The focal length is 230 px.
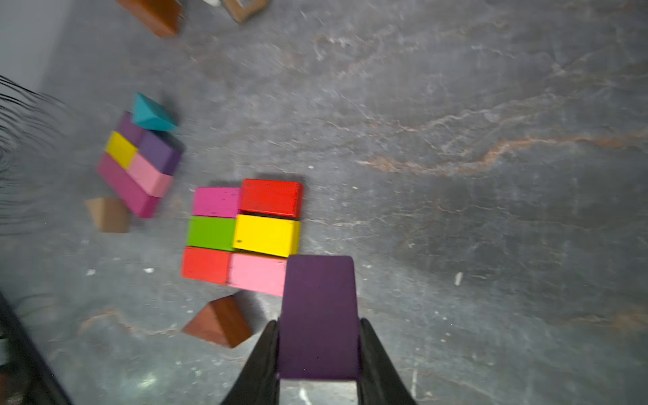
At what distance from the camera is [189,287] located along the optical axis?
0.245 m

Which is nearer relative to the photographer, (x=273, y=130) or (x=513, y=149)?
(x=513, y=149)

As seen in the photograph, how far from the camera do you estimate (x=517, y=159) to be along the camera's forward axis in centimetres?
15.8

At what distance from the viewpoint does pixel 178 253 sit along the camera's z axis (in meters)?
0.258

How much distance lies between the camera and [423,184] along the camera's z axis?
178mm

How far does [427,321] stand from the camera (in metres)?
0.163

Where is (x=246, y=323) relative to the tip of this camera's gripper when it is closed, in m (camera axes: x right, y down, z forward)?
(-0.067, 0.056, 0.118)

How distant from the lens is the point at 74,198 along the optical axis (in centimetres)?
35.0

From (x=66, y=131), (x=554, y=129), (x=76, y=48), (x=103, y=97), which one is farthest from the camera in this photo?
(x=76, y=48)

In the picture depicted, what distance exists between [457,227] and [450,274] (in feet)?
0.107

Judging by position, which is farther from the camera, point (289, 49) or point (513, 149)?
point (289, 49)

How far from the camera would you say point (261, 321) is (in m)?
0.211

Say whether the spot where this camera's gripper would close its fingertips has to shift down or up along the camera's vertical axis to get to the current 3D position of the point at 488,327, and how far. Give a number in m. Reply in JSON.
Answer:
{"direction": "down", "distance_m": 0.028}

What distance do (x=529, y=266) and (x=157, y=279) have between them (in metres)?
0.347

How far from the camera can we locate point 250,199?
8.52 inches

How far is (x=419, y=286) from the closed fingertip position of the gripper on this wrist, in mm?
106

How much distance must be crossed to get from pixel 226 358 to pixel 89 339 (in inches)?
8.62

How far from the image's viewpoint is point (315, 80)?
0.741ft

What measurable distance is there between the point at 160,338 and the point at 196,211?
13.9 centimetres

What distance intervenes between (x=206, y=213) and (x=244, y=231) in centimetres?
5.1

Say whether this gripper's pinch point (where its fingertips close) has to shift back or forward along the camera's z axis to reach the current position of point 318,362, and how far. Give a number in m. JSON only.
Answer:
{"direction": "back", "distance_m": 0.019}

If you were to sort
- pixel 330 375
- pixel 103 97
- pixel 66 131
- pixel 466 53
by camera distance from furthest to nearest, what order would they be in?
pixel 66 131 > pixel 103 97 > pixel 466 53 > pixel 330 375

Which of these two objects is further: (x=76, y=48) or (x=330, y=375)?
(x=76, y=48)

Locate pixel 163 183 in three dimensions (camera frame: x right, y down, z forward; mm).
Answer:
(-186, -21, 276)

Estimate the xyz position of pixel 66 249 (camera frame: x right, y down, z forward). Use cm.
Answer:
(-37.4, 6.6, 33.8)

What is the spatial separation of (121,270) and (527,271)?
41.2 centimetres

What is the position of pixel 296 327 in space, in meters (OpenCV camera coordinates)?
(-0.008, 0.043, 0.083)
